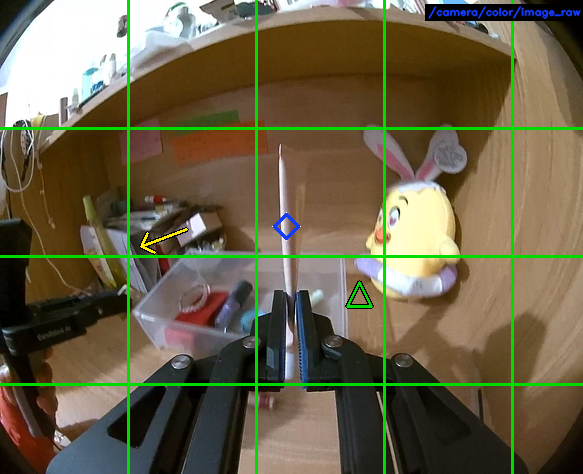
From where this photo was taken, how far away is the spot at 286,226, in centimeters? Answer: approx. 10.8 cm
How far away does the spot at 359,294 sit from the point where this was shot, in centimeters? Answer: approx. 35.1 cm
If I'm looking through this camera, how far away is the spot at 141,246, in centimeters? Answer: approx. 36.2 cm
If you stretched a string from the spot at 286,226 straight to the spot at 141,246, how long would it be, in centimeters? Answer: approx. 37.3 cm
